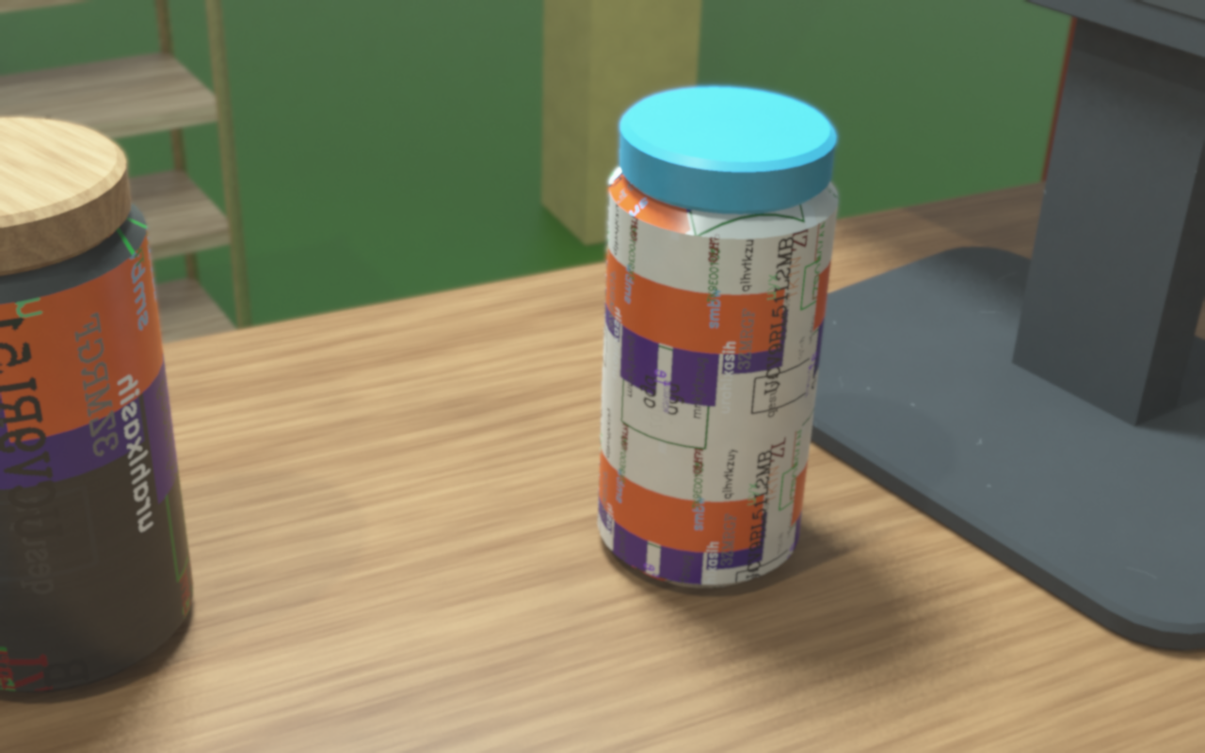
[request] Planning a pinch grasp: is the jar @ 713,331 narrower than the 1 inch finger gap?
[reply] no
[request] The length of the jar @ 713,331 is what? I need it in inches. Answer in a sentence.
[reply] I'd guess 5.8 inches.
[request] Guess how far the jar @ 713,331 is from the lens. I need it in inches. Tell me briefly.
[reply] About 16.7 inches from the camera.
